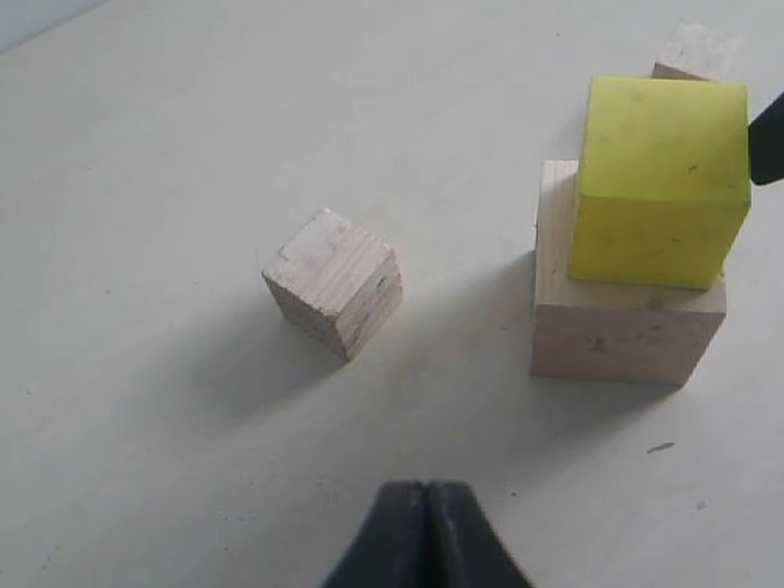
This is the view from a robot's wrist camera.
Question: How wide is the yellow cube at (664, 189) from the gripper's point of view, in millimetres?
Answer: 60 millimetres, roughly.

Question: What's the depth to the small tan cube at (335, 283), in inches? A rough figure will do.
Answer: Estimated at 15 inches.

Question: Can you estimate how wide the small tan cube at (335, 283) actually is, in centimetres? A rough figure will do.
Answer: I'd say 7 centimetres.

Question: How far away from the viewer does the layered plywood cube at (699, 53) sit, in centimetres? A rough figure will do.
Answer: It's 44 centimetres away.

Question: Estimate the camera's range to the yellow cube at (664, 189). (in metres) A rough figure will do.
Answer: Close to 0.28 metres.

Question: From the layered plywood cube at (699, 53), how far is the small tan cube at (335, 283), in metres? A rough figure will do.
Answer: 0.25 metres or so.

